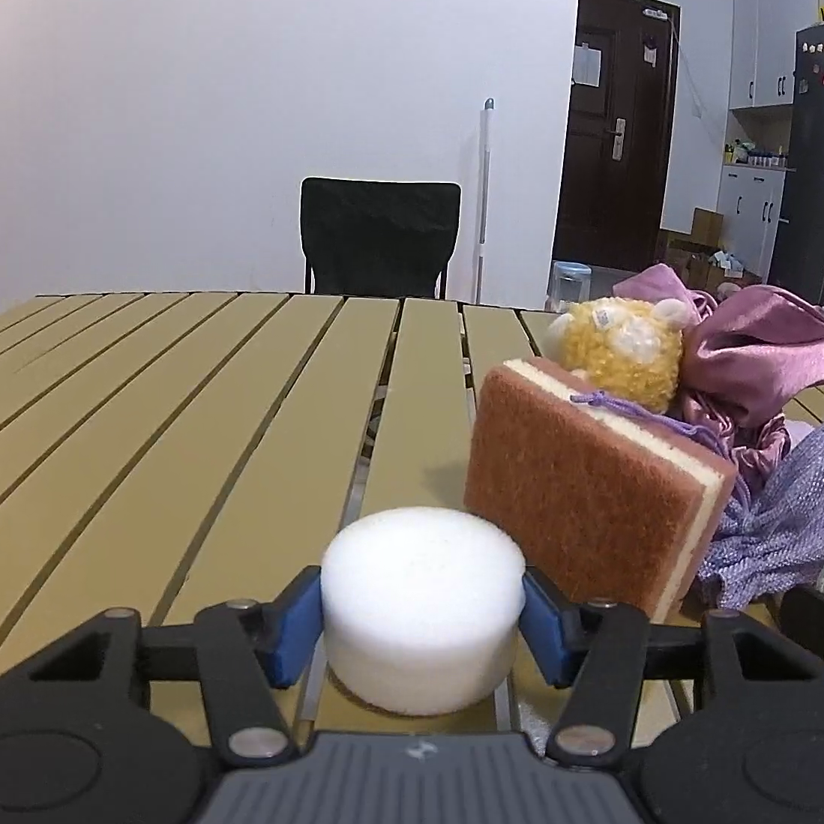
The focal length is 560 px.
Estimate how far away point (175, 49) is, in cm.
134.8
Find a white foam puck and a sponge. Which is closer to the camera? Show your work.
White foam puck: at (420, 585), depth ≈ 13.2 cm
Sponge: at (607, 501), depth ≈ 17.5 cm
Comparison: 13.2 < 17.5
Closer: white foam puck
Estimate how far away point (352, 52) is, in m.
1.390
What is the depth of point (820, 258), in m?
2.108
